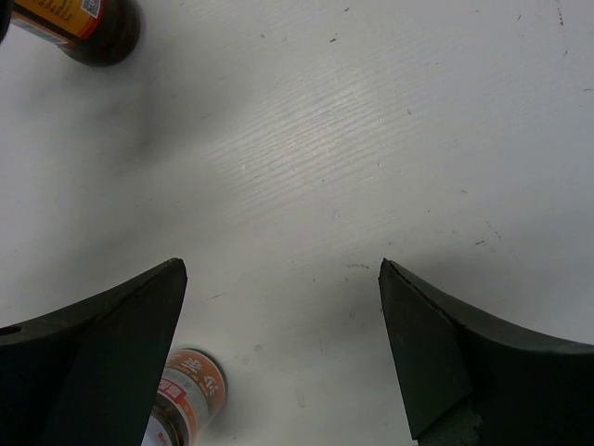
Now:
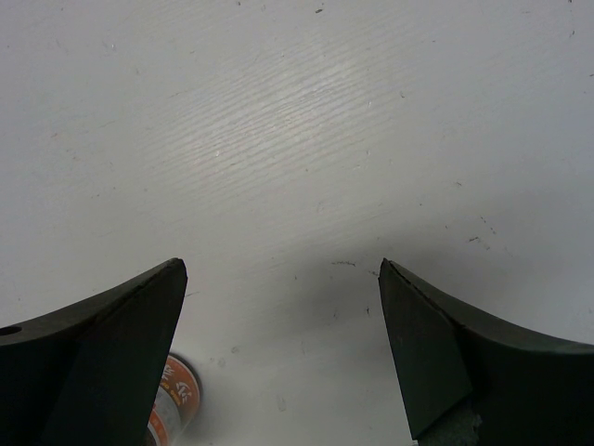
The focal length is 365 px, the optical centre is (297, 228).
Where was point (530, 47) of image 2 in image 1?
[526, 66]
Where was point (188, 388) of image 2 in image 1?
[215, 382]
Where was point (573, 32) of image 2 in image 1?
[566, 52]
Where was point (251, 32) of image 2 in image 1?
[273, 61]
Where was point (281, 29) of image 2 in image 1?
[300, 57]
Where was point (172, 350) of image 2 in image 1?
[198, 347]
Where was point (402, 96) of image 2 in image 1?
[409, 112]
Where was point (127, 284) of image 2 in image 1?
on the gripper
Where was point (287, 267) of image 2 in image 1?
[306, 270]
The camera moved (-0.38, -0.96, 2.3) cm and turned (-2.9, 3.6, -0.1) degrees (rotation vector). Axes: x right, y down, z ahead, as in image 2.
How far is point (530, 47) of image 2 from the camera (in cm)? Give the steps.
Match in image 1: (526, 66)
Lens distortion: small
With the camera's turn undone = (526, 66) rotated by (2.9, -3.6, 0.1) degrees = (500, 50)
Disparity in x = 500 - 530 = -30 px
Pixels from centre = 500 - 297 = 203 px
Depth = (focal length × move right - pixels from centre × move ahead) / disparity = (365 × (-0.38) - 203 × 2.3) / (-30) = (-138.7 - 466.9) / (-30) = -605.6 / (-30) = 20.2 cm
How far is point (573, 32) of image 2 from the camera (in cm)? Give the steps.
Match in image 1: (566, 52)
Lens distortion: small
With the camera's turn undone = (566, 52) rotated by (2.9, -3.6, 0.1) degrees = (539, 37)
Disparity in x = 539 - 573 = -34 px
Pixels from centre = 539 - 297 = 242 px
Depth = (focal length × move right - pixels from centre × move ahead) / disparity = (365 × (-0.38) - 242 × 2.3) / (-34) = (-138.7 - 556.6) / (-34) = -695.3 / (-34) = 20.4 cm
